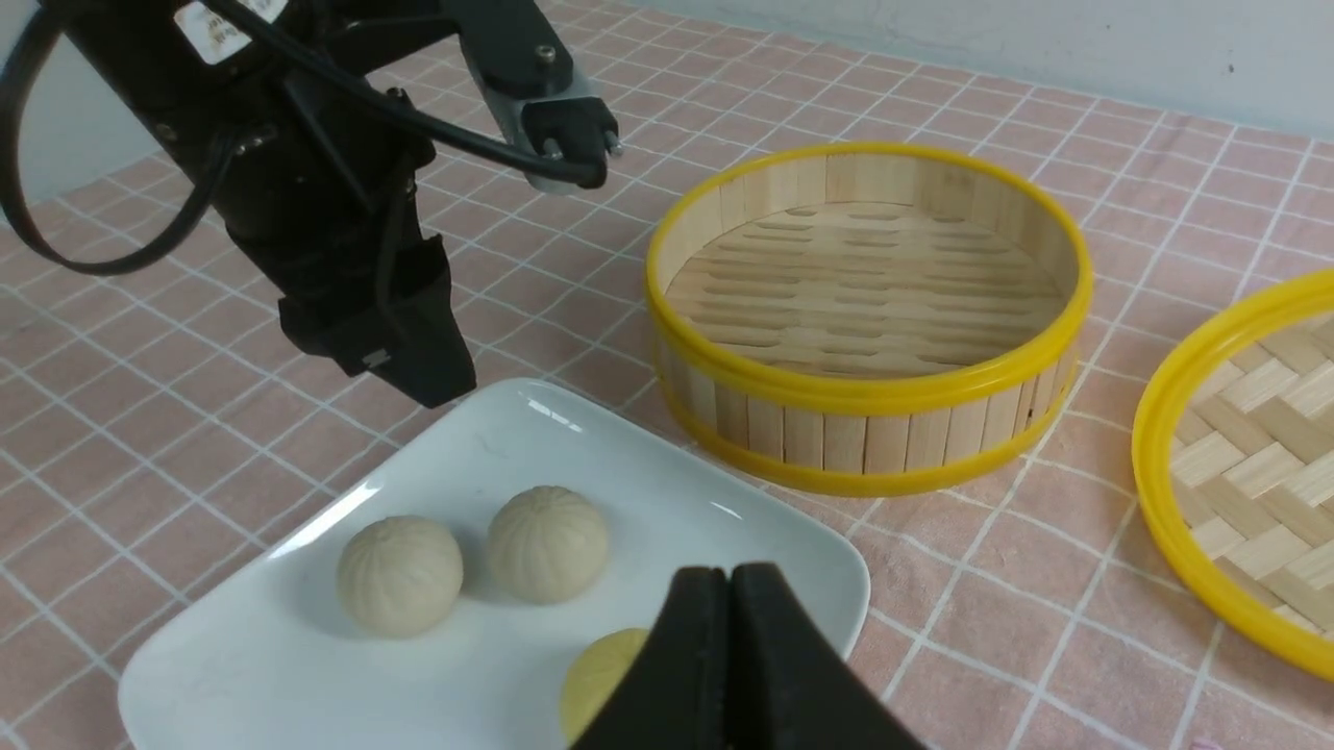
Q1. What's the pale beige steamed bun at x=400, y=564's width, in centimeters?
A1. About 5.0 centimeters

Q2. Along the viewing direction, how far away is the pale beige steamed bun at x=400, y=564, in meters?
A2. About 0.382 meters

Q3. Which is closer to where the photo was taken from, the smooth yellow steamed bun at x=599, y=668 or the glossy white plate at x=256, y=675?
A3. The smooth yellow steamed bun

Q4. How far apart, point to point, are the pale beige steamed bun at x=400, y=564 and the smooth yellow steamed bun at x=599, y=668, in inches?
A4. About 3.9 inches

